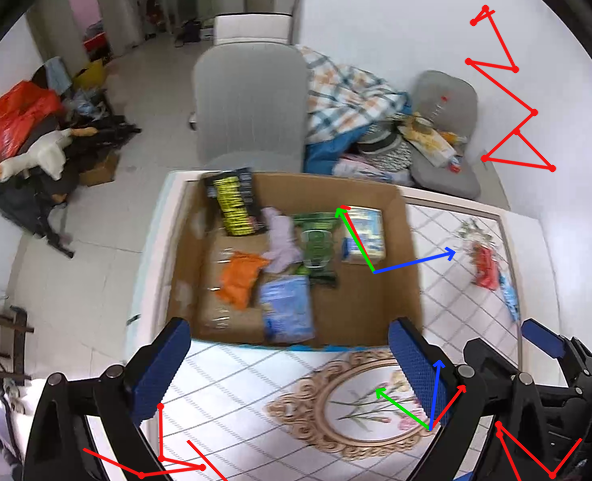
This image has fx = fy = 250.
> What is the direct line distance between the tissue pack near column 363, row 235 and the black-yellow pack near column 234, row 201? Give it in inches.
8.5 inches.
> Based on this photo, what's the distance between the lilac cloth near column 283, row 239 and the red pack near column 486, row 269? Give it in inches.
17.7 inches.
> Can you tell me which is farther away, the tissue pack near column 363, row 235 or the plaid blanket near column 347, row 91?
The plaid blanket.
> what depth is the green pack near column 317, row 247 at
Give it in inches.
15.0 inches.
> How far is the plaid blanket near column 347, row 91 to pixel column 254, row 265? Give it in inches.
35.5 inches.
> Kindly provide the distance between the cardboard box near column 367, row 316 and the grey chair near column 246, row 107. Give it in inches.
28.2 inches.
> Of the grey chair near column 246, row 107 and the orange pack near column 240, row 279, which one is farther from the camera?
The grey chair.
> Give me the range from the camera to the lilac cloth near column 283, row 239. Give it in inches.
15.6 inches.
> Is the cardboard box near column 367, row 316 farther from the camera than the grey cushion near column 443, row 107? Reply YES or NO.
NO.
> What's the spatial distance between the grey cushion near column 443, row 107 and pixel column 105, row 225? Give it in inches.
78.0 inches.
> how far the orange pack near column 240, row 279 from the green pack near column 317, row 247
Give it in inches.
5.0 inches.
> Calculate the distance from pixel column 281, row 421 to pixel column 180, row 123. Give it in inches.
75.7 inches.
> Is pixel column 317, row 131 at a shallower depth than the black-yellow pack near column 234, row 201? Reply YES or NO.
NO.
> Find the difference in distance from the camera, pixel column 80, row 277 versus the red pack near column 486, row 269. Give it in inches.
23.7 inches.
